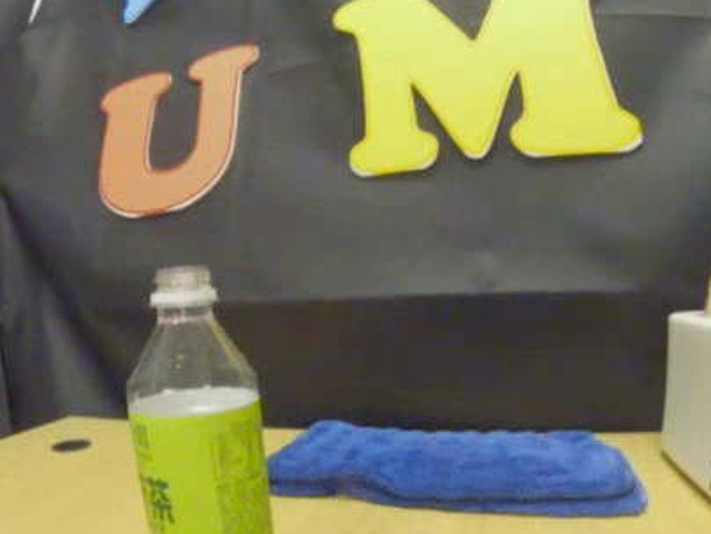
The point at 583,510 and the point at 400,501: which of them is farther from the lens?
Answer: the point at 400,501
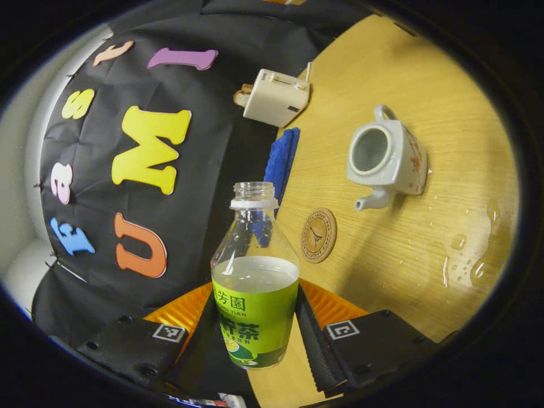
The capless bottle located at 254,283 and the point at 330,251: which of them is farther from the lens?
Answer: the point at 330,251
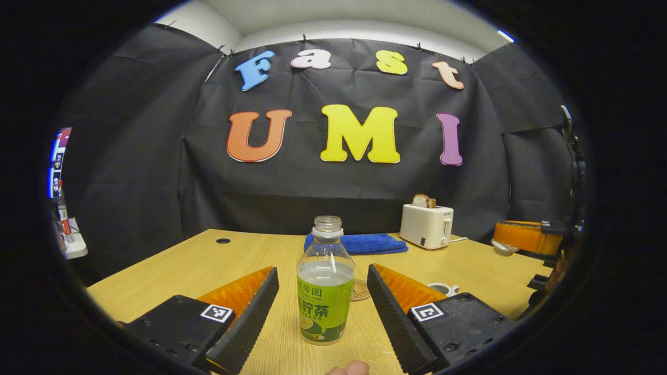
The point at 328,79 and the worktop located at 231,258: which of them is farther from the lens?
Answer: the point at 328,79
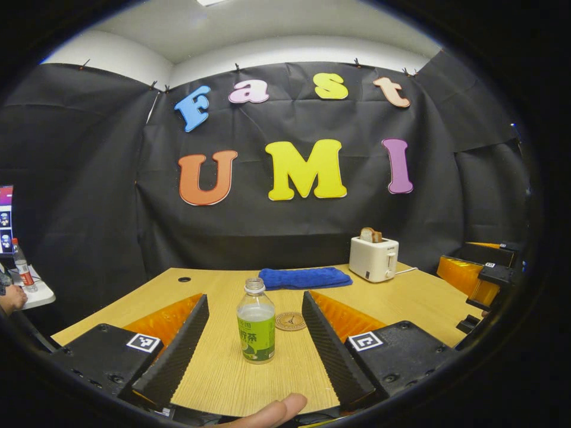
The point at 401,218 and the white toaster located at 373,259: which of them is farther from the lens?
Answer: the point at 401,218
